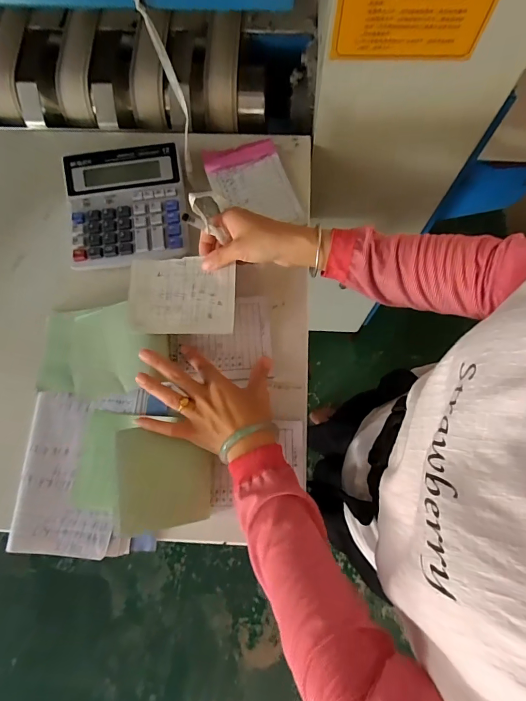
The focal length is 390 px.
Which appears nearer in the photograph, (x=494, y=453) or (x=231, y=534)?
(x=494, y=453)

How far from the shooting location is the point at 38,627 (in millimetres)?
1132

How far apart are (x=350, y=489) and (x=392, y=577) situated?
0.522 ft

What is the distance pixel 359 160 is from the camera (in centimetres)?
60.4

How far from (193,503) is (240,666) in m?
1.093

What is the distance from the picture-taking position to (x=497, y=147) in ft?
2.895

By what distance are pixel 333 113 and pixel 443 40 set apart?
0.471ft

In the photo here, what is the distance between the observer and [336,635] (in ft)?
0.919

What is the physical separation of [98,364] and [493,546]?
1.364ft

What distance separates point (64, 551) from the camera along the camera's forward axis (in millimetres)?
425

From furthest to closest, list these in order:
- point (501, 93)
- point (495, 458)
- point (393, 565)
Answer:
point (501, 93) > point (393, 565) > point (495, 458)

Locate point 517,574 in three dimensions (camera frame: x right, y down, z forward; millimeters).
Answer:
(115, 101, 174)

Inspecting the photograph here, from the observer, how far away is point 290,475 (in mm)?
366

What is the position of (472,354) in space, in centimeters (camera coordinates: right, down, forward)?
(13.8, 0.3, 25.3)

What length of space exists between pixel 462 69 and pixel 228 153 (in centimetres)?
30.6

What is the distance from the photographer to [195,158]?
0.548 m

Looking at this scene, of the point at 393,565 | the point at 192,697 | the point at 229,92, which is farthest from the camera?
the point at 192,697

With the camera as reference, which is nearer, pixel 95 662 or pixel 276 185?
pixel 276 185

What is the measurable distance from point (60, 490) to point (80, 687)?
1098 mm

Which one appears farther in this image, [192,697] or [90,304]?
[192,697]

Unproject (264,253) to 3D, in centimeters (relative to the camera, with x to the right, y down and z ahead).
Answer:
(0.2, -10.7, 42.5)

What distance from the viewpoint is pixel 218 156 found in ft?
1.794

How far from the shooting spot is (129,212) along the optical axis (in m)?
0.514
